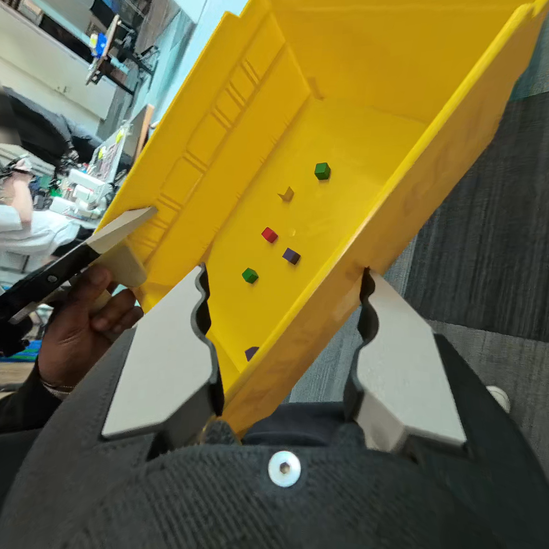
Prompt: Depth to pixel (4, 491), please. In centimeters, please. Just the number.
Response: 19.0

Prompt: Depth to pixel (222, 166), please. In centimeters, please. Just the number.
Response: 27.4

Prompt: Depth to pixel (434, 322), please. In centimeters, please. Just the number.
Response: 100.1

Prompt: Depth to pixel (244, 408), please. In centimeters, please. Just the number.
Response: 14.5

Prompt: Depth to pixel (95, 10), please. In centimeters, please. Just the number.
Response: 496.6

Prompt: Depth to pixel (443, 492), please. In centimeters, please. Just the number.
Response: 4.4

